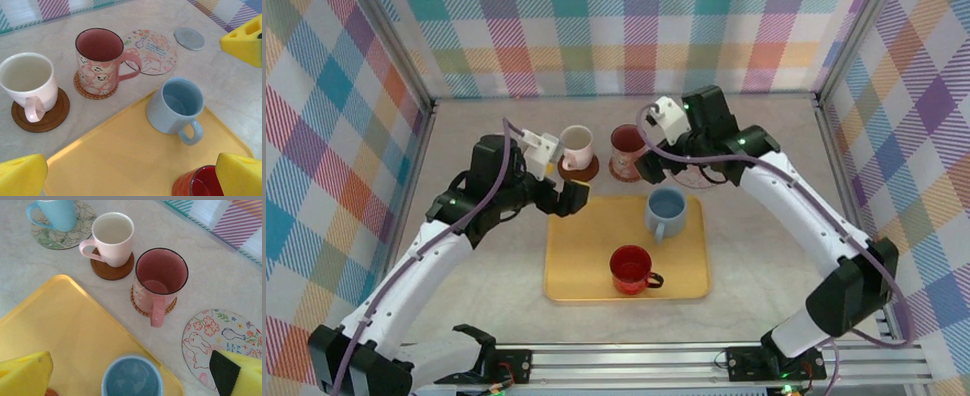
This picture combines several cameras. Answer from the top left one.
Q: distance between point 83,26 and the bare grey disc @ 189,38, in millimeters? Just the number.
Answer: 342
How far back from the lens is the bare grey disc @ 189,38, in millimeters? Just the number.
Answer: 565
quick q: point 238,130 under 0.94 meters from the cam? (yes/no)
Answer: Yes
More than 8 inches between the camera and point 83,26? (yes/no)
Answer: Yes
